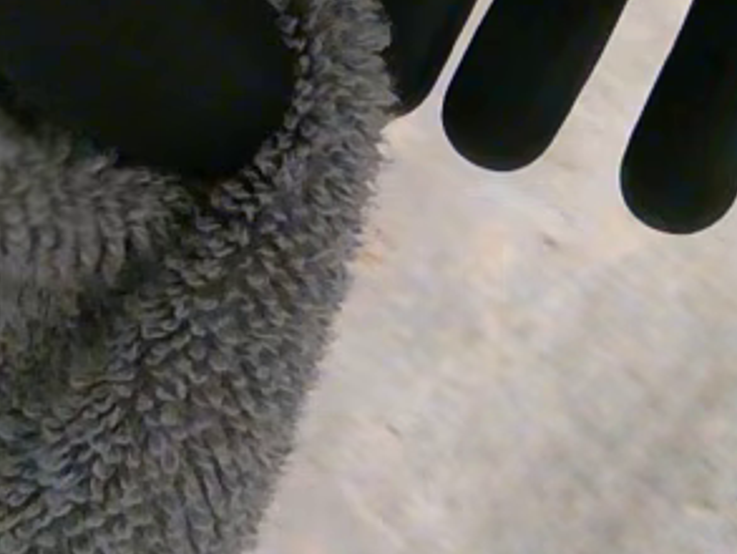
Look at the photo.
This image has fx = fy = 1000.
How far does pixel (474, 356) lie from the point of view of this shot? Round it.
About 69 cm
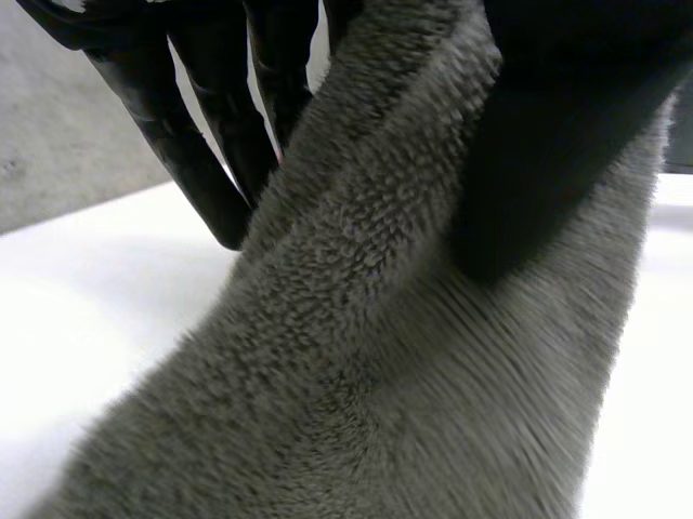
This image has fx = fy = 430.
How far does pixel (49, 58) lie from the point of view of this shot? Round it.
About 53 cm
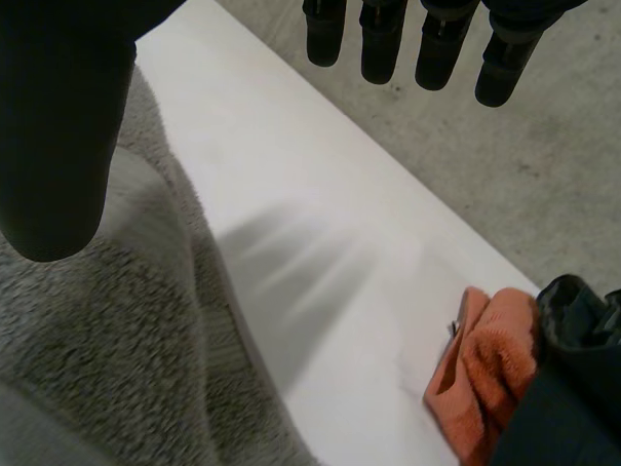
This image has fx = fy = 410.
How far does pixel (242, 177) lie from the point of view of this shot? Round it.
About 33 cm
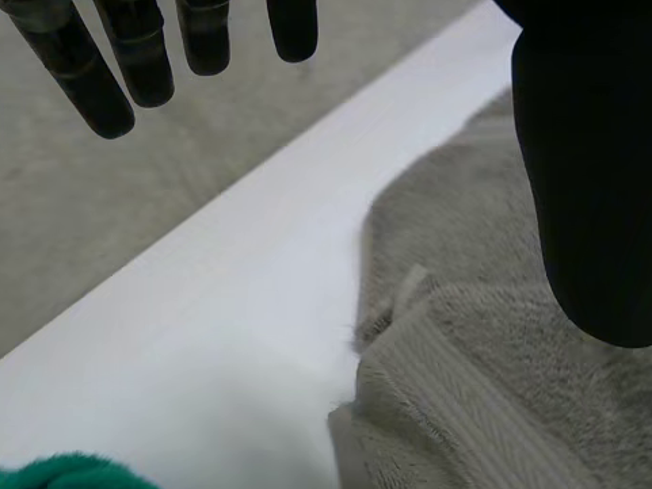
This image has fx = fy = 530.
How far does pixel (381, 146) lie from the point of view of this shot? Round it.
About 58 cm
